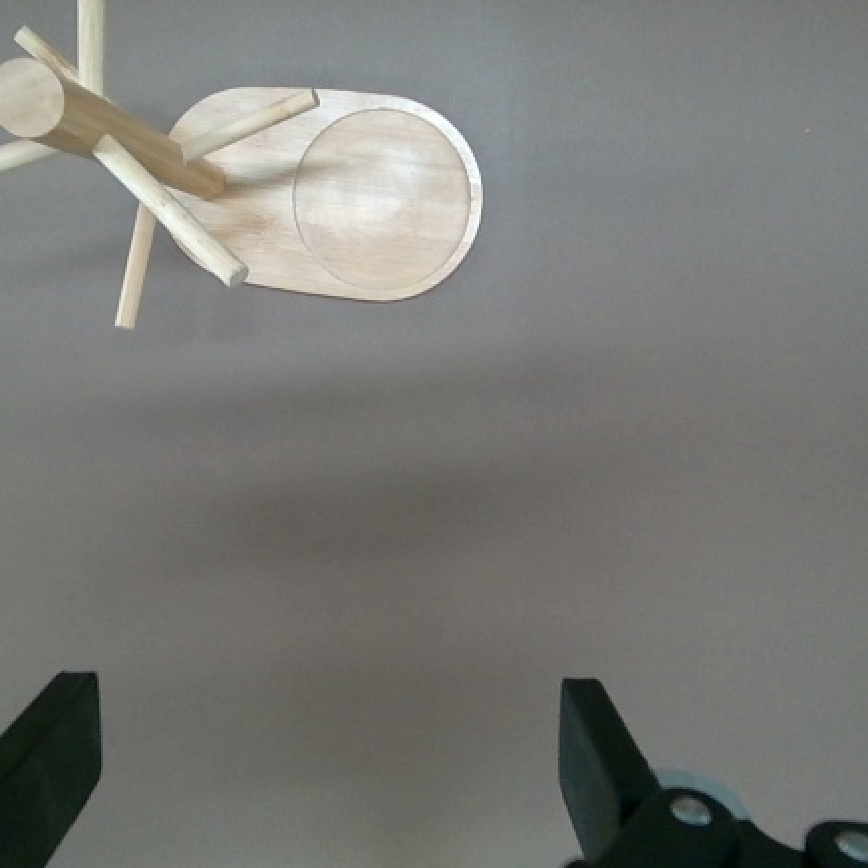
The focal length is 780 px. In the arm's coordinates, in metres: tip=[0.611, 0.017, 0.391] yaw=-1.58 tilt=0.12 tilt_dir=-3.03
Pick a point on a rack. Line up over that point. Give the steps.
Rack: at (377, 204)
Spot straight below the gripper: (359, 364)
Gap right in the image ~ 0.015 m
Gap up in the image ~ 0.110 m
Image right, in the arm's axes = (cos(yaw), sin(yaw)) = (cos(-1.58), sin(-1.58)) = (-0.009, -1.000)
Image up, in the arm's axes = (-sin(yaw), cos(yaw)) = (1.000, -0.009)
Move = gap right * image right + gap up * image up = 0.015 * (-0.009, -1.000) + 0.110 * (1.000, -0.009) = (0.110, -0.016) m
Goal = tip + move = (0.611, 0.017) + (0.110, -0.016) = (0.721, 0.001) m
Distance to move = sqrt(0.110**2 + (-0.016)**2) = 0.111 m
Already lined up (within 0.02 m)? 0.111 >= 0.02, so no
